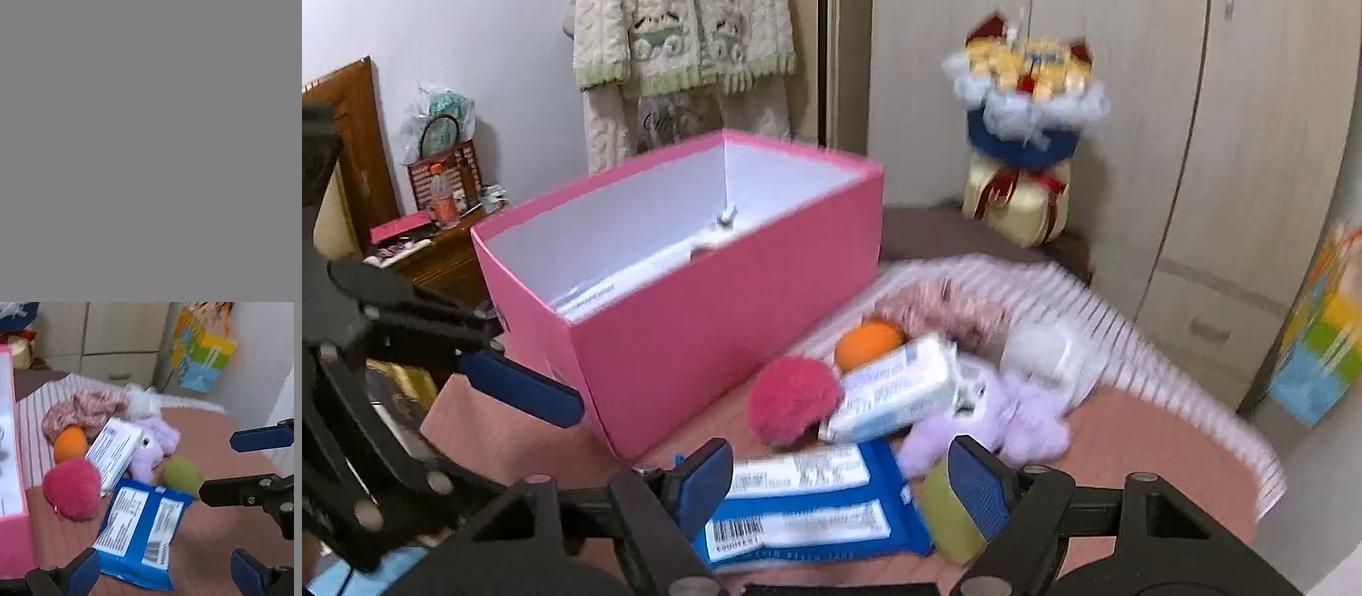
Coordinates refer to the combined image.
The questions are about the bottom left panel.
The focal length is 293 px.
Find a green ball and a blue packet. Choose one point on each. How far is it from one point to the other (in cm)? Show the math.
Green ball: at (180, 475), depth ~ 31.1 cm
Blue packet: at (143, 533), depth ~ 25.0 cm
Gap in the image plane ~ 6.4 cm
Depth gap = 31.1 - 25.0 = 6.1 cm
Straight-line distance = sqrt(gap in the image plane**2 + depth gap**2) = sqrt(6.4**2 + 6.1**2) = 8.8 cm
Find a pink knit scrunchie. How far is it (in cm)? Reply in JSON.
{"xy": [86, 409], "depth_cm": 32.0}
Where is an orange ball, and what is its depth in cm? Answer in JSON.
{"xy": [69, 443], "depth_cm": 30.3}
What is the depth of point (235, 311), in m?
0.753
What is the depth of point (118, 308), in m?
0.922
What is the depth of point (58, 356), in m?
0.945
